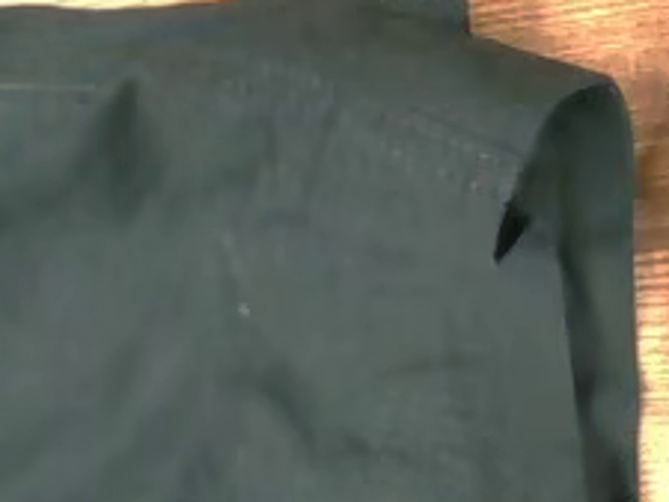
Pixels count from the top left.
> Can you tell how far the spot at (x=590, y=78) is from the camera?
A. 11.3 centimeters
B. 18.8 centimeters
B
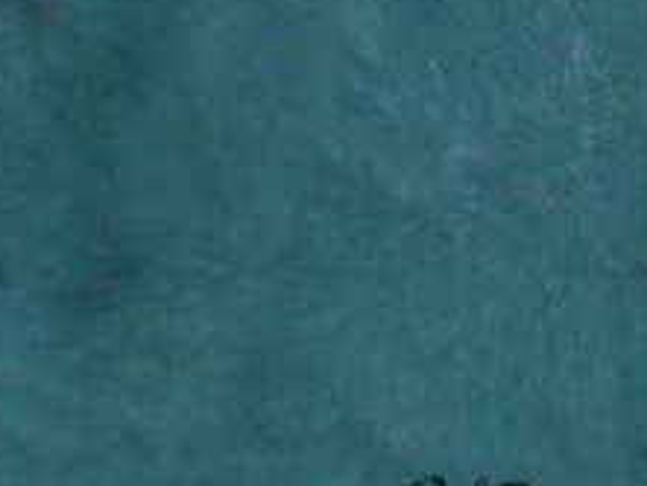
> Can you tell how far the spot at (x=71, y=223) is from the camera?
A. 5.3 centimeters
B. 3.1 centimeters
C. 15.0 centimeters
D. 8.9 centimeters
C
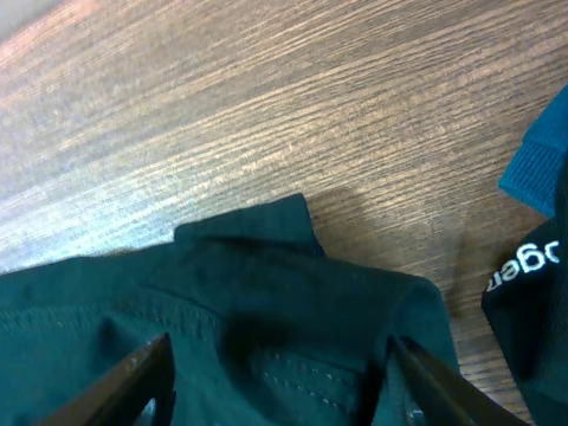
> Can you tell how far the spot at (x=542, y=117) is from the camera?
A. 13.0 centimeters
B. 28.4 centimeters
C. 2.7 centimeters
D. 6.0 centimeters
A
